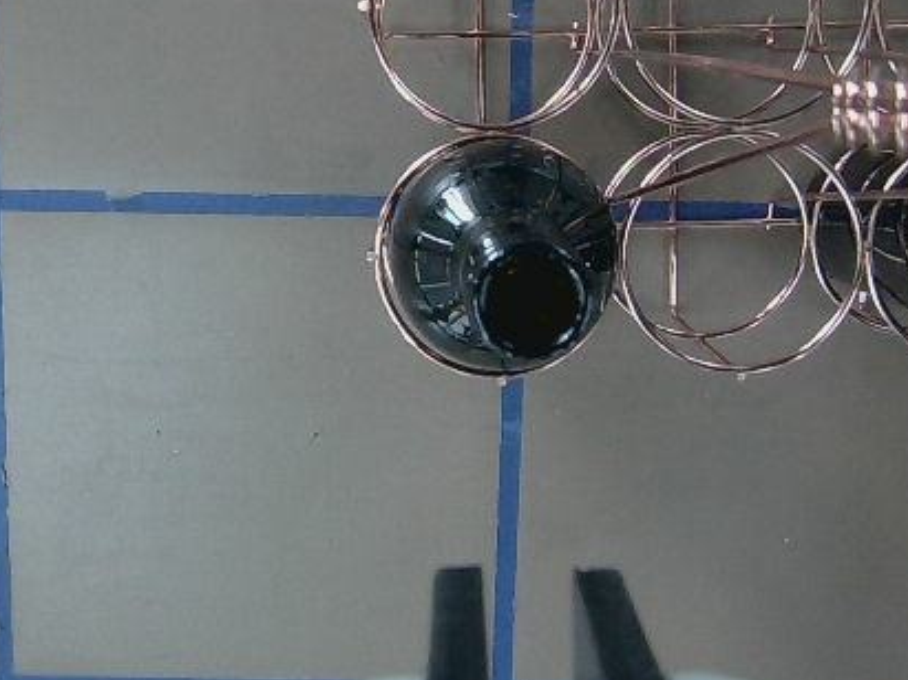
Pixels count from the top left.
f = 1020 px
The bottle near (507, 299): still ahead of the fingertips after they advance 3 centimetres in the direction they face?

Yes.

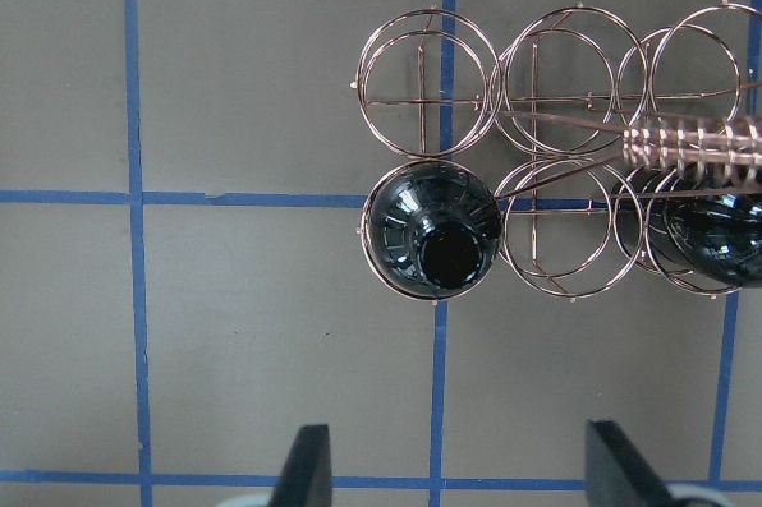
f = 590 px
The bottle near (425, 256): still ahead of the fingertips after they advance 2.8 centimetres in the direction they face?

Yes.

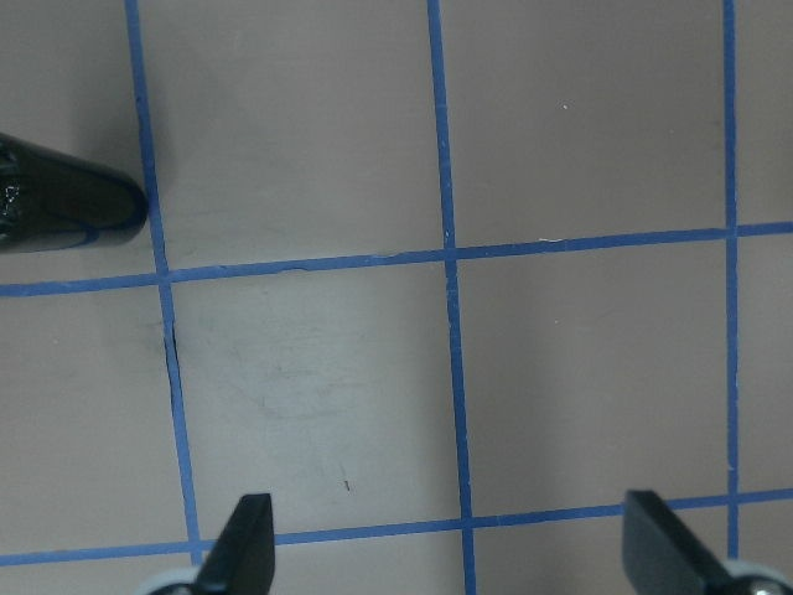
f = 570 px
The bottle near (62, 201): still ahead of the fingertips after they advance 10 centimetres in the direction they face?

Yes.

